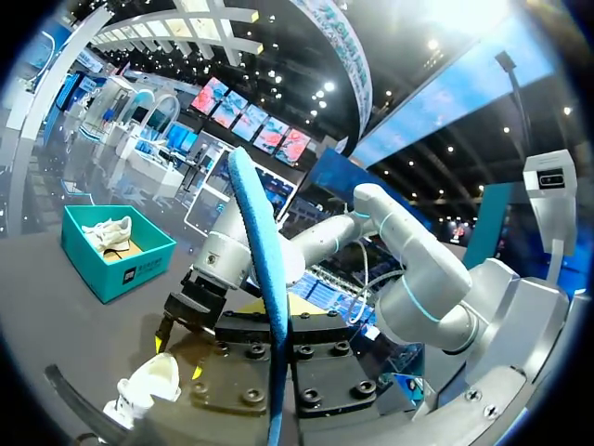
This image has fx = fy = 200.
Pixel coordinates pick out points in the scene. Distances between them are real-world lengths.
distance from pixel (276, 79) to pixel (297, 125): 2.01 m.
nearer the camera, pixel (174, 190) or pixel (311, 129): Pixel (174, 190).
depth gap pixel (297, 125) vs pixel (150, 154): 2.22 m.
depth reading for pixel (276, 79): 4.80 m.
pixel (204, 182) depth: 5.62 m.
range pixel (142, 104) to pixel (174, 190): 2.91 m.
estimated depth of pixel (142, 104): 3.65 m.
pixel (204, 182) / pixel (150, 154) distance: 1.96 m.
